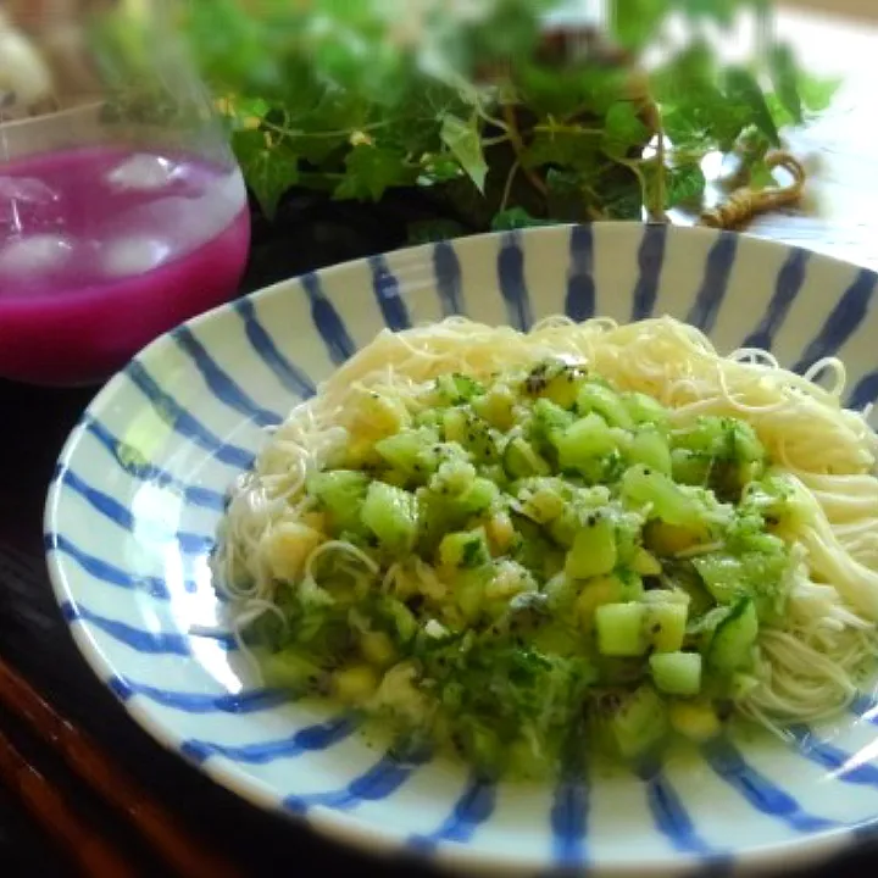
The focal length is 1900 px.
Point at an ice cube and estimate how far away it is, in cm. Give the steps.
Position in the image: (143, 173)
Edges: (107, 177), (177, 168)
Size in pixels = √((177 − 107)² + (177 − 168)²) = 71 px
Real size ≈ 2.3 cm
Distance = focal length × real size / size in pixels = 1900 × 2.3 / 71 = 61.5 cm
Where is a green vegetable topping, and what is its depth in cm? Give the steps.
Position in the image: (532, 571)
Edges: (278, 585), (790, 556)
Size in pixels = √((790 − 278)² + (585 − 556)²) = 513 px
Real size ≈ 13.0 cm
Distance = focal length × real size / size in pixels = 1900 × 13.0 / 513 = 48.1 cm
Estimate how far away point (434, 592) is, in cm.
47.6
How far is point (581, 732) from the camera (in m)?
0.461
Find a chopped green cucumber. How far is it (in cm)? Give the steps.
Position in the image: (734, 639)
Edges: (720, 672), (750, 600)
Size in pixels = √((750 − 720)² + (672 − 600)²) = 78 px
Real size ≈ 1.9 cm
Distance = focal length × real size / size in pixels = 1900 × 1.9 / 78 = 46.3 cm
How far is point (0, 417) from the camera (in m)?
0.602
